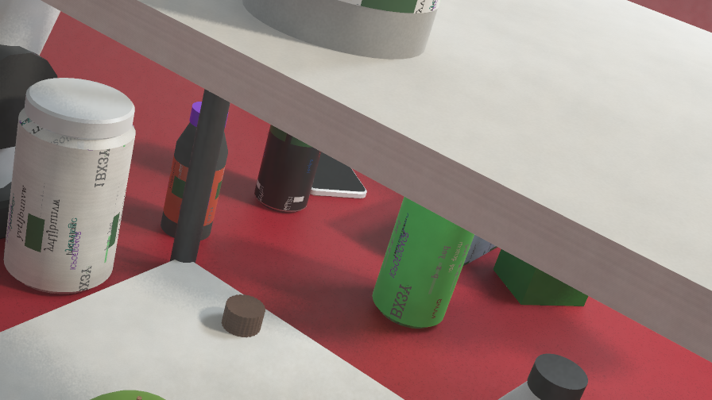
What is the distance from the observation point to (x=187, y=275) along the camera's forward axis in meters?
0.703

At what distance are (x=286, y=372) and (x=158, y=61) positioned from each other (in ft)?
1.310

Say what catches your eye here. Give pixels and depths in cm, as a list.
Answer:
- jar (68, 184): 61.6 cm
- cap (243, 316): 64.4 cm

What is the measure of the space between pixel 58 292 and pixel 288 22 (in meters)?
0.452

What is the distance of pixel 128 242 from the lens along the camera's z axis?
74.9 cm

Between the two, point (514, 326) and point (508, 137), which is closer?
point (508, 137)

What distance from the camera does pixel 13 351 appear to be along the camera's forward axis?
1.886 feet

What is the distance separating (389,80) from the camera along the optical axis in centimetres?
25.8

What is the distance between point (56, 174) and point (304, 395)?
0.227 meters

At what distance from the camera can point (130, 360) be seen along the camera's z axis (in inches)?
23.48

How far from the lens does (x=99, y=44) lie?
3.708 feet

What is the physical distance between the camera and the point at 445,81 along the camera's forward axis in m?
0.271

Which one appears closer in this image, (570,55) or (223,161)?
(570,55)

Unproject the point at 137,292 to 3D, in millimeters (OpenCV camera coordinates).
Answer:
(-162, 69, 665)

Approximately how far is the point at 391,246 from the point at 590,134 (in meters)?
0.476

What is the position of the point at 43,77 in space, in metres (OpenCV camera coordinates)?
(-0.233, -0.092, 0.670)

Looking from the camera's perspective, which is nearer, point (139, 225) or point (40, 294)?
point (40, 294)

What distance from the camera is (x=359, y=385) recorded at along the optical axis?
2.091ft
